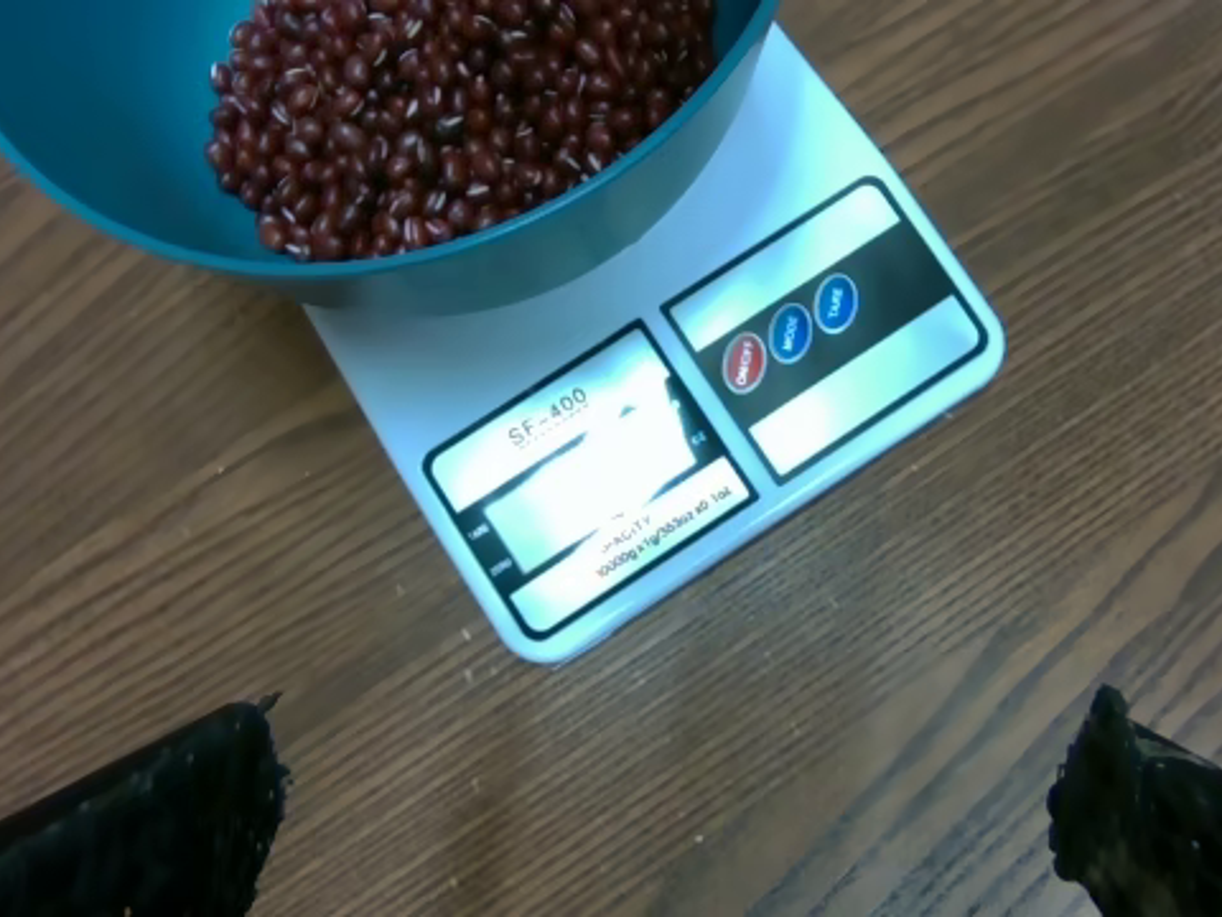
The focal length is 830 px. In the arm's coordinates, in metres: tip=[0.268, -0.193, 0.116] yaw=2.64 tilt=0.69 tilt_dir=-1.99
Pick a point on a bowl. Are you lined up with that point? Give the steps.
Bowl: at (80, 75)
Spot straight below the gripper: (711, 702)
Gap right in the picture ≈ -0.132 m
Gap up in the picture ≈ 0.129 m
Picture right, in the arm's axes = (cos(yaw), sin(yaw)) = (cos(2.64), sin(2.64)) = (-0.877, 0.481)
Picture up, in the arm's axes = (-sin(yaw), cos(yaw)) = (-0.481, -0.877)
Move = gap right × picture right + gap up × picture up = -0.132 × (-0.877, 0.481) + 0.129 × (-0.481, -0.877) = (0.054, -0.177) m
New position = tip + move = (0.268, -0.193) + (0.054, -0.177) = (0.322, -0.370) m
Length of the move = √(0.054² + (-0.177)²) = 0.185 m
Lined up (within 0.02 m)? 0.185 ≥ 0.02, so no
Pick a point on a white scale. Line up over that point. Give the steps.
White scale: at (617, 419)
Spot straight below the gripper: (711, 702)
Gap right in the picture ≈ -0.024 m
Gap up in the picture ≈ 0.070 m
Picture right, in the arm's axes = (cos(yaw), sin(yaw)) = (cos(2.64), sin(2.64)) = (-0.877, 0.481)
Picture up, in the arm's axes = (-sin(yaw), cos(yaw)) = (-0.481, -0.877)
Move = gap right × picture right + gap up × picture up = -0.024 × (-0.877, 0.481) + 0.070 × (-0.481, -0.877) = (-0.013, -0.073) m
New position = tip + move = (0.268, -0.193) + (-0.013, -0.073) = (0.255, -0.266) m
Length of the move = √((-0.013)² + (-0.073)²) = 0.074 m
Already lined up (within 0.02 m)? 0.074 ≥ 0.02, so no
